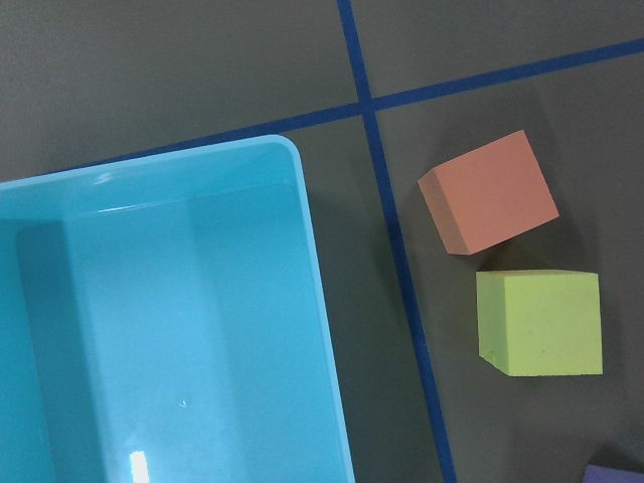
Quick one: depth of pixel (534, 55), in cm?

35.2 cm.

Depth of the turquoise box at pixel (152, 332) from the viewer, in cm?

35.4 cm.

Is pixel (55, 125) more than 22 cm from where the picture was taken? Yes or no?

Yes.

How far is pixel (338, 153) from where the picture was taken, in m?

0.355 m.

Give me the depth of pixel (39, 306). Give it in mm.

356 mm.

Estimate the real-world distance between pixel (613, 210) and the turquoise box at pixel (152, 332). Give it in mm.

360 mm.

